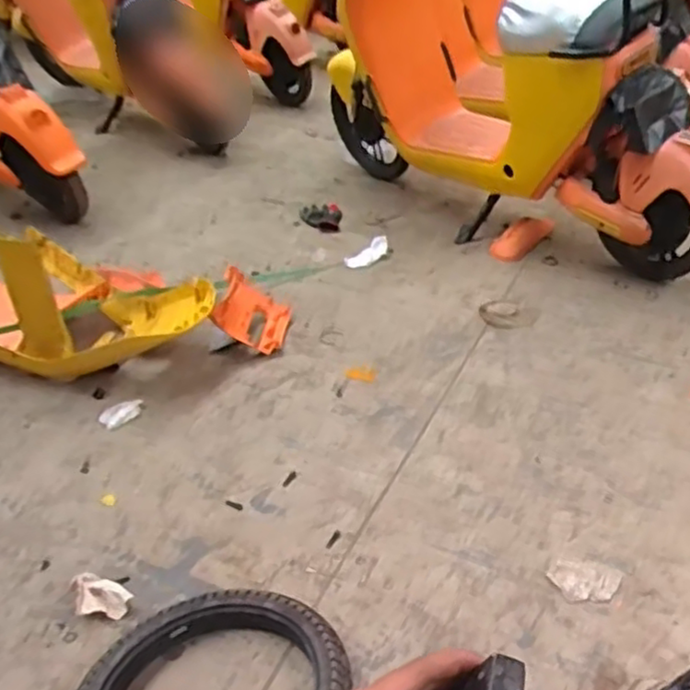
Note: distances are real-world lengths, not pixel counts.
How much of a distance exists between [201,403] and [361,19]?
1.210m

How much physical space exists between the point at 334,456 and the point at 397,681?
1.030 metres

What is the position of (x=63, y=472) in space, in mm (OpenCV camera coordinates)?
(-508, 244, 1343)

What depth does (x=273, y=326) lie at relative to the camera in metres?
1.757

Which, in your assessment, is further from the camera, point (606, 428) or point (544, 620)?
point (606, 428)

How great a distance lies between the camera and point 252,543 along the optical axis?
118.4cm

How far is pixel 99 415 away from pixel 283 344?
0.439m

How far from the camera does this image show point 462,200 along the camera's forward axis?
2.417m

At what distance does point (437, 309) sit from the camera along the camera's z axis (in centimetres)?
180.7

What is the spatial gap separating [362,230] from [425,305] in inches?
19.84

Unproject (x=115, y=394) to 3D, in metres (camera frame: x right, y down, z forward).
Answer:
(-0.473, 0.117, 1.555)

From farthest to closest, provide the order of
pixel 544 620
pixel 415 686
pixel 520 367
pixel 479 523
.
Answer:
pixel 520 367
pixel 479 523
pixel 544 620
pixel 415 686

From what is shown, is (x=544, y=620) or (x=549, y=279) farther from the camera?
(x=549, y=279)

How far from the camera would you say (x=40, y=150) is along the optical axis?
2173 mm

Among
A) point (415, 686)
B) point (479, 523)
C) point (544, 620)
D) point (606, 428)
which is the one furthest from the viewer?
point (606, 428)

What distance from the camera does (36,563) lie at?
1.158 metres

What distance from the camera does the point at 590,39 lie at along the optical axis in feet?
5.265

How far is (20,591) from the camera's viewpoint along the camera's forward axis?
110.8 centimetres

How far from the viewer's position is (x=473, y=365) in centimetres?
159.5

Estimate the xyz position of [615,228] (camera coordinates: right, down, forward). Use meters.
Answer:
(0.719, -0.307, 1.786)

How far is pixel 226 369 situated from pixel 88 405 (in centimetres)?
28.7

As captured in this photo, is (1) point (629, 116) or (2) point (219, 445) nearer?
(2) point (219, 445)

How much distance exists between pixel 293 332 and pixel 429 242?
63.6 centimetres
